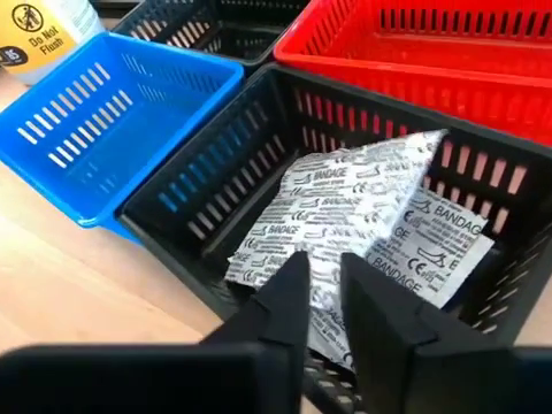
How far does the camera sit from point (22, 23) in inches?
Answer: Approx. 13.6 inches
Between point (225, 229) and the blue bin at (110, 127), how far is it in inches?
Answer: Approx. 6.1 inches
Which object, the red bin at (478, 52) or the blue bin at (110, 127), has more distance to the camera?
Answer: The blue bin
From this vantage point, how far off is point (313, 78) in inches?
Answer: Approx. 7.1 inches
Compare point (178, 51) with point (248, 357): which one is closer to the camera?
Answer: Point (248, 357)
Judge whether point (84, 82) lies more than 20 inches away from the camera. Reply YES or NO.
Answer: NO
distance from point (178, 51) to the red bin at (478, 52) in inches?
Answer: Approx. 7.4 inches
